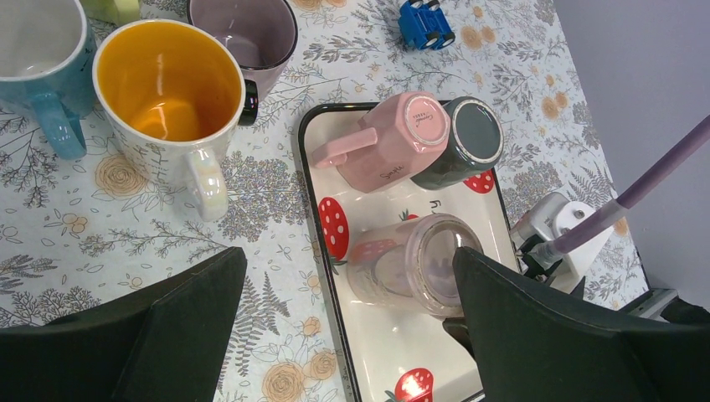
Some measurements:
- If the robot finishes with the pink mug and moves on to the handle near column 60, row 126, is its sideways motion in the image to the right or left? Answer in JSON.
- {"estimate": "left"}
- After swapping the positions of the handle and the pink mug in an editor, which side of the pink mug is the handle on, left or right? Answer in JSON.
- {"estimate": "right"}
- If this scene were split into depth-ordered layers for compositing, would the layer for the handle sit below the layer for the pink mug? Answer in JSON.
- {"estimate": "no"}
